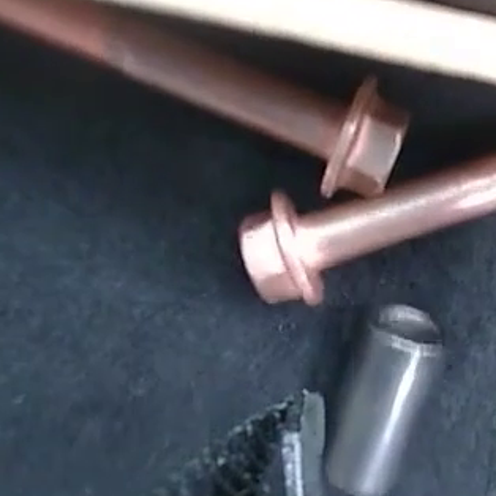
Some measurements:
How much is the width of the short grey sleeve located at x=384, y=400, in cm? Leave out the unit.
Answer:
1.8
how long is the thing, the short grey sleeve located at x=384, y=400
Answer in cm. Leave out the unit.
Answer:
4.3
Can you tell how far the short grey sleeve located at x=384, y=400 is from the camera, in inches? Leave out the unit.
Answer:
5.7
